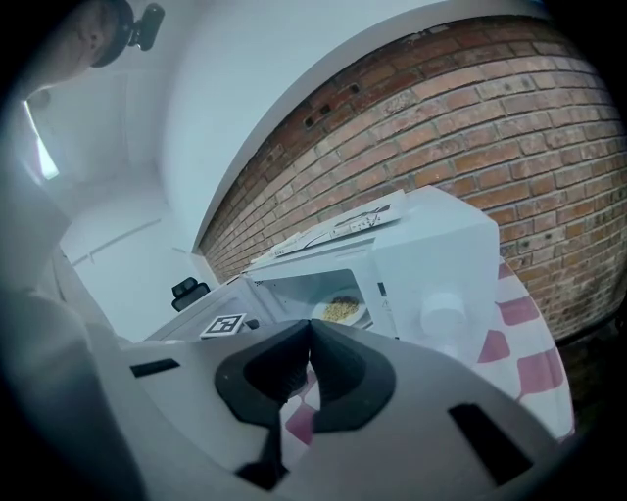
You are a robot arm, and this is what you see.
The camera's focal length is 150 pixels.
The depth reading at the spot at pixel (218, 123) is 48cm.
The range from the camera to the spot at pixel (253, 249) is 101cm.
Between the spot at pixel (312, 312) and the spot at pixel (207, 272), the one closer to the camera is the spot at pixel (312, 312).
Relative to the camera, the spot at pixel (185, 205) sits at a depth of 115cm.
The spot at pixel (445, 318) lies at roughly 9cm from the camera.
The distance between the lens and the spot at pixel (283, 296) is 44cm.
